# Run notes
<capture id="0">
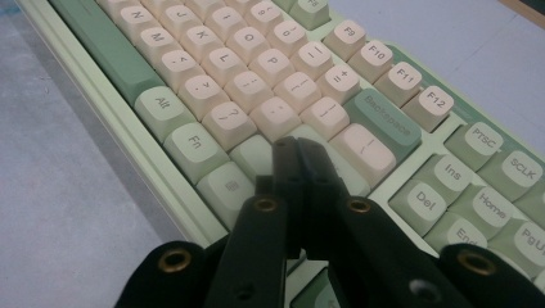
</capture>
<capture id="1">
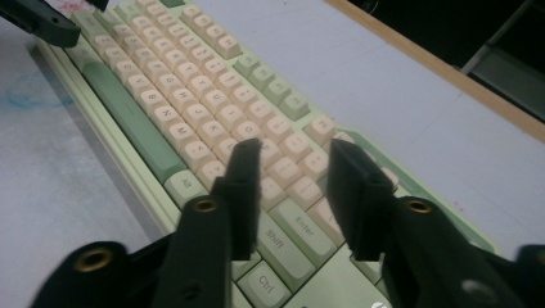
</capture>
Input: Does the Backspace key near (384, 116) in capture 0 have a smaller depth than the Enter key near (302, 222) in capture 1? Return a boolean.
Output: true
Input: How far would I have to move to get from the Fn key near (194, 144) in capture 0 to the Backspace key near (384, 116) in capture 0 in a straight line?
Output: 85 mm
